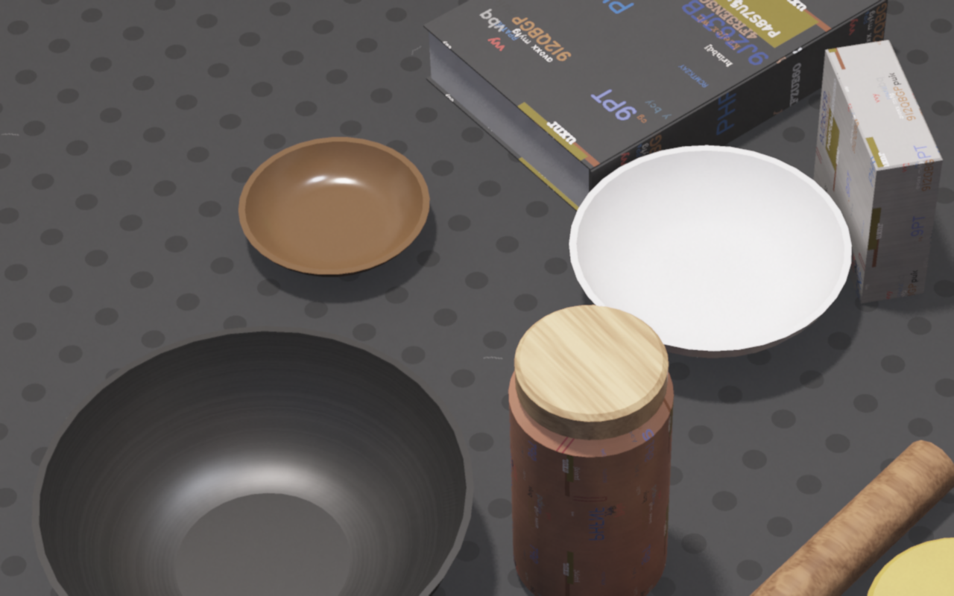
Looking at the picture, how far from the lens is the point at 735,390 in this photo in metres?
1.185

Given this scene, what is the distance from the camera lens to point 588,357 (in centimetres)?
103.1

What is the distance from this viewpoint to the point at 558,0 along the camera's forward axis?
1.306 metres

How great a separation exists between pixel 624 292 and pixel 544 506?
0.606 feet

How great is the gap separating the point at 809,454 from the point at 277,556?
0.758ft

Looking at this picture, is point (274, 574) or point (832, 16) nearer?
point (274, 574)

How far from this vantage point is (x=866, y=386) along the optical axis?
3.886ft

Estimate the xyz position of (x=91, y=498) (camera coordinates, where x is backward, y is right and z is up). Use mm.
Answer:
(-1121, -159, -83)

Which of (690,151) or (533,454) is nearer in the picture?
(533,454)

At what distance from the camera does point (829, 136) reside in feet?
4.008

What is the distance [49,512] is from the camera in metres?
1.095

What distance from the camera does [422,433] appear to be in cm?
112.7

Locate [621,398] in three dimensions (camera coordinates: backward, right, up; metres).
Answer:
(-1.017, 0.054, -0.038)

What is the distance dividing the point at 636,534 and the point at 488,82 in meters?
0.285

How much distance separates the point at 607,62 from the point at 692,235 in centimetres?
9.6

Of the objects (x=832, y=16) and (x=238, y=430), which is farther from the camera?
(x=832, y=16)

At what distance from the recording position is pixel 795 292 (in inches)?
47.75
